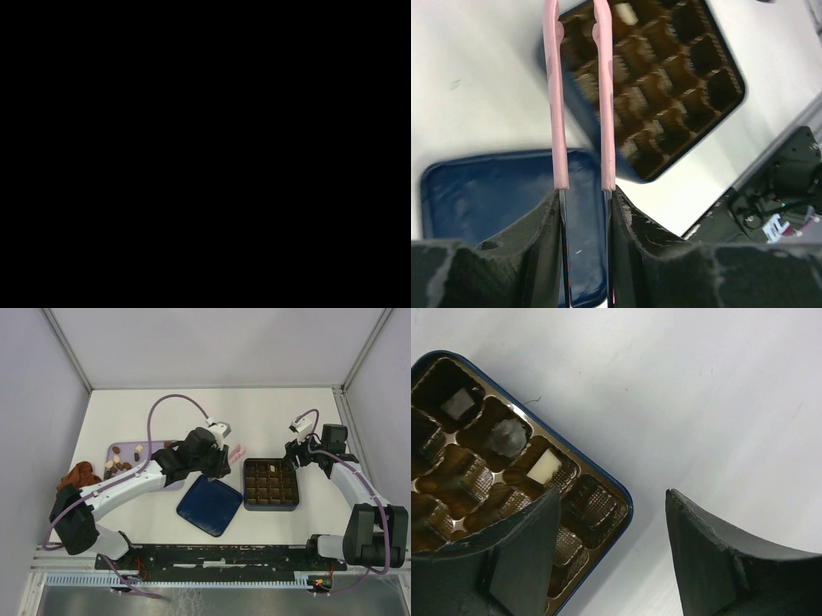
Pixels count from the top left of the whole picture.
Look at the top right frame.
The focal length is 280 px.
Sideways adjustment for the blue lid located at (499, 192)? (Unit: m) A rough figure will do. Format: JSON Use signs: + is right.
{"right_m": -0.09}
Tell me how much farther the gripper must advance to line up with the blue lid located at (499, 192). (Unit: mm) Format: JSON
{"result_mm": 71}
